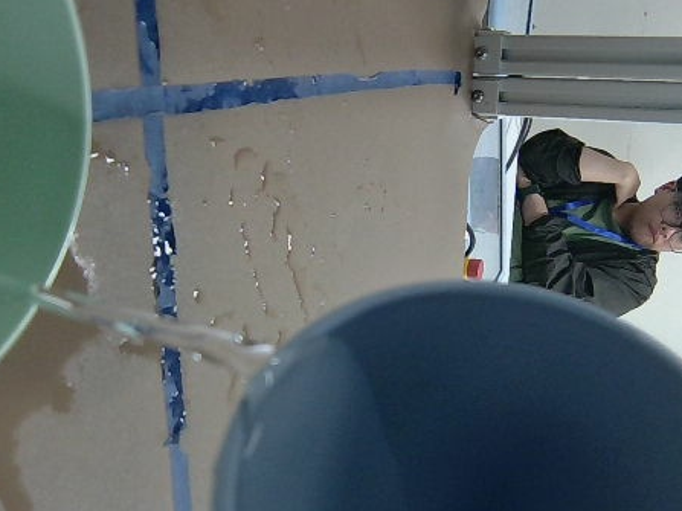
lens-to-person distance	179.2 cm.
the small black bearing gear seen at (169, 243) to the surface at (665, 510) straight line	Not in frame.
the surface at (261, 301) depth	32.2 cm.
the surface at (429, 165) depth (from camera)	50.9 cm.
